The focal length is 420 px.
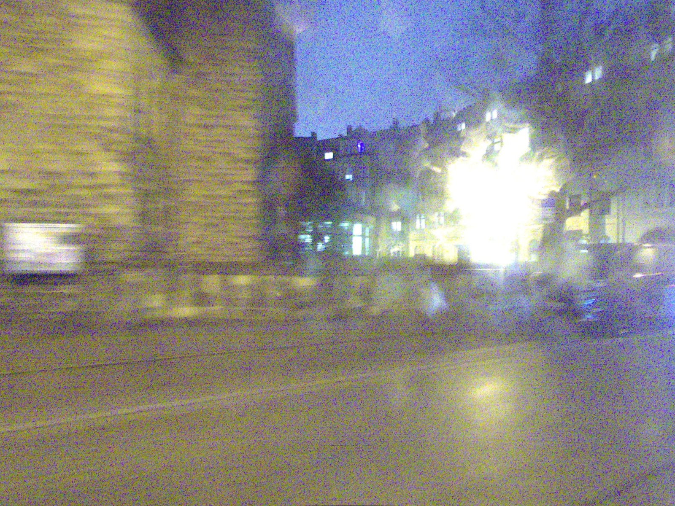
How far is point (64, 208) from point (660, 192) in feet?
120

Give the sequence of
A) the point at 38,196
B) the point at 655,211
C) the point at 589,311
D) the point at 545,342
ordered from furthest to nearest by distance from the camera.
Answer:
1. the point at 655,211
2. the point at 38,196
3. the point at 589,311
4. the point at 545,342

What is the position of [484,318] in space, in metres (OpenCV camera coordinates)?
(3.36, 1.44, 9.40)

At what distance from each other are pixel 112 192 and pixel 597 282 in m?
10.2

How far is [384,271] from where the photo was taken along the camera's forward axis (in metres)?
10.2

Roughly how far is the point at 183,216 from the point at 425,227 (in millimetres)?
44794

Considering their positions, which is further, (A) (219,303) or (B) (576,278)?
(A) (219,303)

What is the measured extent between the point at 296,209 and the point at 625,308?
12627 millimetres

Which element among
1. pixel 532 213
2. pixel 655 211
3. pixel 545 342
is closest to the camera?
pixel 545 342

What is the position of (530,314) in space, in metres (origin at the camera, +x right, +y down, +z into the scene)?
(4.12, 1.26, 8.72)

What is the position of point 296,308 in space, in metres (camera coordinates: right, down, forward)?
(-0.89, 1.17, 9.12)

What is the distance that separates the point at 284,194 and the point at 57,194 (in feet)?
27.2

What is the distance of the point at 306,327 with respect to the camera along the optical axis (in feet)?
26.5

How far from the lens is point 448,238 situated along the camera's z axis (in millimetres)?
49989

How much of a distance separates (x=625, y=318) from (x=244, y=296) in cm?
782

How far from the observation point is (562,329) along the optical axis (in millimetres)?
8295

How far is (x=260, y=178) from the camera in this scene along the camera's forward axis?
13.8 metres

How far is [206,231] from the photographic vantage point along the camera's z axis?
12315 mm

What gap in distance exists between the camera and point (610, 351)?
257 inches

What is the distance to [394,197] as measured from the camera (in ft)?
193

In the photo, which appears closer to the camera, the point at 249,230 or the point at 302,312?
the point at 302,312

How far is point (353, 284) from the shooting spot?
32.0ft

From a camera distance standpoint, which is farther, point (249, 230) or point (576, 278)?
point (249, 230)
